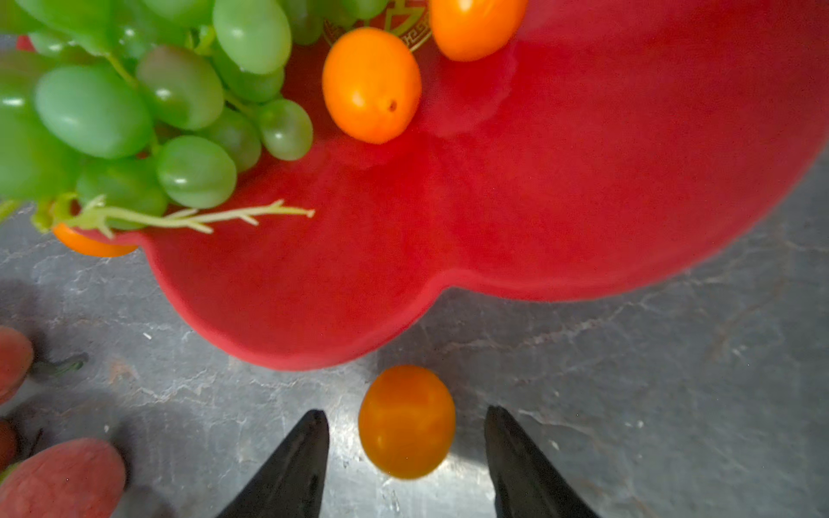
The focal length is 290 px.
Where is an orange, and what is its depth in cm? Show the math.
Location: (407, 421)
Edge pixels: (358, 422), (455, 422)
Apparent span = 455 - 358 = 97 px
Physical span: about 3.1 cm
Depth = focal length * physical span / apparent span = 290 * 3.1 / 97 = 9.3 cm
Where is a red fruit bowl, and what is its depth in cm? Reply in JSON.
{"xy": [583, 179], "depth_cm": 6.9}
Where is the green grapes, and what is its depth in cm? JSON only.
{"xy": [112, 102], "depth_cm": 6.4}
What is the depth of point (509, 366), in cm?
10.6
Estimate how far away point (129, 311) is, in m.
0.149
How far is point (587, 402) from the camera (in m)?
0.100
